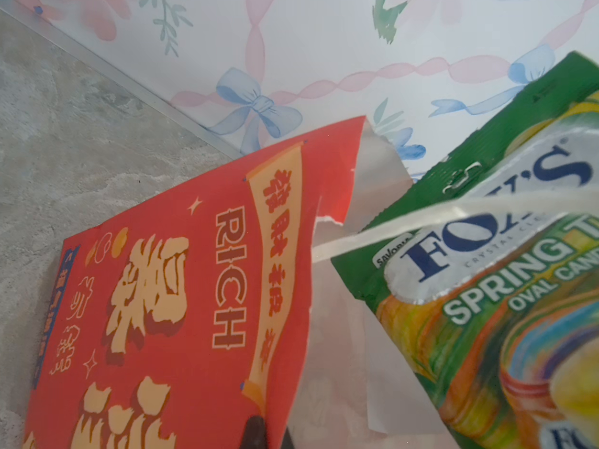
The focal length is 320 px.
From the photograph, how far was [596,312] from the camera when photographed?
0.325 ft

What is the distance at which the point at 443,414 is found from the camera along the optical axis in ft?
0.380

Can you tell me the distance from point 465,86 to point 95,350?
1.835 ft

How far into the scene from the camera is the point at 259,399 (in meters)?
0.094

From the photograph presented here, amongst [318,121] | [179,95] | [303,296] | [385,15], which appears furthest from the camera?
[318,121]

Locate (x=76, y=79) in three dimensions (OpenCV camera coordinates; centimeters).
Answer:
(-24.1, -14.6, 33.7)

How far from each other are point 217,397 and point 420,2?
45.0 cm

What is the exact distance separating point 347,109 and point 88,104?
1.166 feet

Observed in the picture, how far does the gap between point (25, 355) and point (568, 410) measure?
0.318m

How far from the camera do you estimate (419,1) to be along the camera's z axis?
0.403 metres

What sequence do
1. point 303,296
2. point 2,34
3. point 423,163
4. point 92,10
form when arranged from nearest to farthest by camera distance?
point 303,296 < point 2,34 < point 92,10 < point 423,163

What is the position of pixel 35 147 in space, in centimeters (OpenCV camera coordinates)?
(-24.4, -6.6, 28.0)

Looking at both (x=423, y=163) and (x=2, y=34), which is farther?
(x=423, y=163)

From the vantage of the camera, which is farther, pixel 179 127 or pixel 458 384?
pixel 179 127

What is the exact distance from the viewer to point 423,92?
51.3cm

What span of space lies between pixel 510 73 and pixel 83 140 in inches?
22.30

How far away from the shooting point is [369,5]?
39.7cm

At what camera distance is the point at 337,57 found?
445 mm

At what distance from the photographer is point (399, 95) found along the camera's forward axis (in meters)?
0.512

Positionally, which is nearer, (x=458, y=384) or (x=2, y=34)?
(x=458, y=384)

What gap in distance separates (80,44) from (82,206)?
198 mm

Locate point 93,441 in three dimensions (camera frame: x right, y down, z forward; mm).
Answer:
(-99, 97, 139)

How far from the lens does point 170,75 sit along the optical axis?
427 mm
